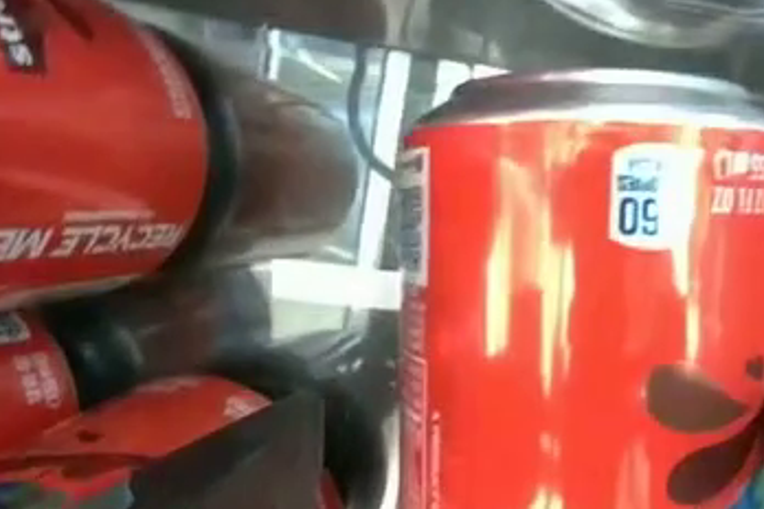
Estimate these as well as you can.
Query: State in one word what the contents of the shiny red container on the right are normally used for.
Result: Drinking
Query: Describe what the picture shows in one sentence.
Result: Several red drink cans are seen close up, with one standing upright on the right and others lying on their sides on the left, near shiny, reflective surfaces.
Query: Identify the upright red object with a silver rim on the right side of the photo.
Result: A drink can
Query: How would you describe where the red can at <593, 349> is, relative to the fingers, on all three gripper axes (inches)? No need to be exact.
Result: 0 to the right / 1 up / 1 back
